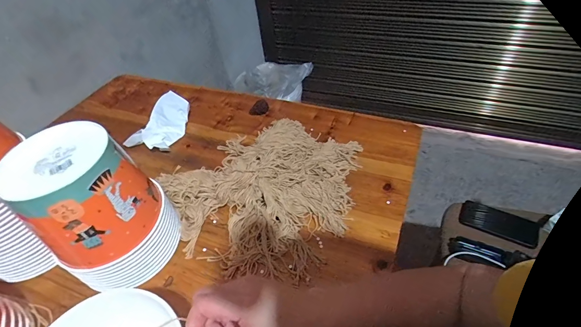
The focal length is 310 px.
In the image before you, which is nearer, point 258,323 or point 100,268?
point 258,323

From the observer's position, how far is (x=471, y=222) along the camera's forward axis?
32.06 inches

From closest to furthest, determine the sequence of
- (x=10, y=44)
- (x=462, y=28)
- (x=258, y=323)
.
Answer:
(x=258, y=323) → (x=462, y=28) → (x=10, y=44)

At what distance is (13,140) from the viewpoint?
44.8cm

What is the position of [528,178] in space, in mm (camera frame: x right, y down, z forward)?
(1053, 68, 1379)

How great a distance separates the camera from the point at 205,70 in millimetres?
1260

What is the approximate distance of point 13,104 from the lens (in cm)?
70.0

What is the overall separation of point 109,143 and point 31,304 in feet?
0.965

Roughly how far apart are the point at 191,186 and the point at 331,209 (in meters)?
0.256

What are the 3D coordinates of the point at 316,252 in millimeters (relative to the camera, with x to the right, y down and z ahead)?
(41, 137, 481)

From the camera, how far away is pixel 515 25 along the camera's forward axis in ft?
1.007

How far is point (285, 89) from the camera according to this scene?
1.370 meters

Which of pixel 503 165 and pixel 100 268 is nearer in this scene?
pixel 100 268

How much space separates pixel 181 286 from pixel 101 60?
0.745 metres

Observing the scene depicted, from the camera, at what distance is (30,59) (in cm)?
72.4

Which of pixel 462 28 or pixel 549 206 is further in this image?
pixel 549 206

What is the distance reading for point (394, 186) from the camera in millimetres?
552

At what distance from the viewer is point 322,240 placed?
1.613ft

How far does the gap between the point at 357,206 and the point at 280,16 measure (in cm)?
136.4

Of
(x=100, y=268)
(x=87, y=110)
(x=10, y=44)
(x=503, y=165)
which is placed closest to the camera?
(x=100, y=268)

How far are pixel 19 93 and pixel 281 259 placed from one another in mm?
717

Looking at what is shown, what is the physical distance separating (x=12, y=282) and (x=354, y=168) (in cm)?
59.4

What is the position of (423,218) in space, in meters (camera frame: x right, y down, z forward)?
(0.555, 0.230, 1.303)
